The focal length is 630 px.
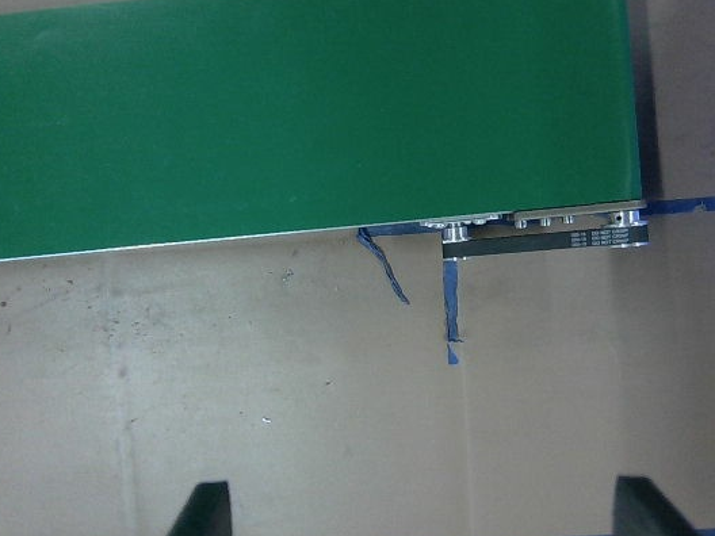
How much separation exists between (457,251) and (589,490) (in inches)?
8.17

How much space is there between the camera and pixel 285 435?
464mm

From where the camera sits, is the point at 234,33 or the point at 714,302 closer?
the point at 234,33

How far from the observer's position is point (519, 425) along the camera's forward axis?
0.453 metres

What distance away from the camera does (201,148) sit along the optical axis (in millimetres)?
387

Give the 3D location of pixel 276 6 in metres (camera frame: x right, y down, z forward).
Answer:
(-0.048, -0.157, 0.379)

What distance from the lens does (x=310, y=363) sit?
1.511ft

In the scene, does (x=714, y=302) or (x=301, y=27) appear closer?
(x=301, y=27)

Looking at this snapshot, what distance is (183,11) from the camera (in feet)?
1.255

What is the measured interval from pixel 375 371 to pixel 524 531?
16.0 centimetres

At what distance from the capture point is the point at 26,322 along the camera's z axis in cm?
47.1

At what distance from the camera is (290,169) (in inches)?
15.08

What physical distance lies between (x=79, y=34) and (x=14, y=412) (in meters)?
0.279

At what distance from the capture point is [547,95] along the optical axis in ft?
1.221

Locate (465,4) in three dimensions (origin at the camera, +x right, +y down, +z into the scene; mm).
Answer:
(64, -157, 373)

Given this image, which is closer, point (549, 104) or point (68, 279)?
point (549, 104)

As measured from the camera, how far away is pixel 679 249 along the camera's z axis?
0.440 metres

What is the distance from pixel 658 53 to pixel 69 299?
45.7cm

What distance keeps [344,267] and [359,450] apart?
134 mm

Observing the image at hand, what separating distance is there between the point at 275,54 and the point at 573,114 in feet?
0.597

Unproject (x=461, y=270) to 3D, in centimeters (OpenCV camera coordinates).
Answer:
(7.4, 0.1, 45.0)
